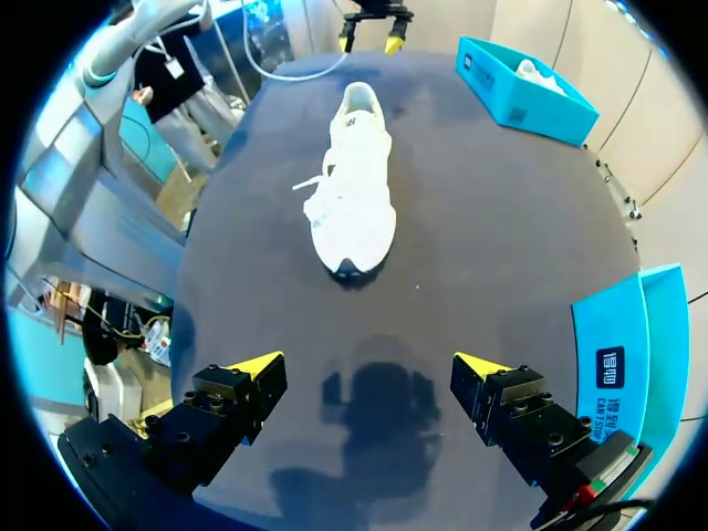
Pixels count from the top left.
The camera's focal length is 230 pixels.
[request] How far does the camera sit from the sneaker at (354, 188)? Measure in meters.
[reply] 0.247
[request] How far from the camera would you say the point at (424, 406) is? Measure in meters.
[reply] 0.234
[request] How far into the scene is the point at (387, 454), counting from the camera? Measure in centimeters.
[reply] 21.6
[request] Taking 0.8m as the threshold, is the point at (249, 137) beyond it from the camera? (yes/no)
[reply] no
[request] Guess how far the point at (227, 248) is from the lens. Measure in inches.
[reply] 12.7
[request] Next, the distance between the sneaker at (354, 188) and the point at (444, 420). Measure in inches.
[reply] 11.4
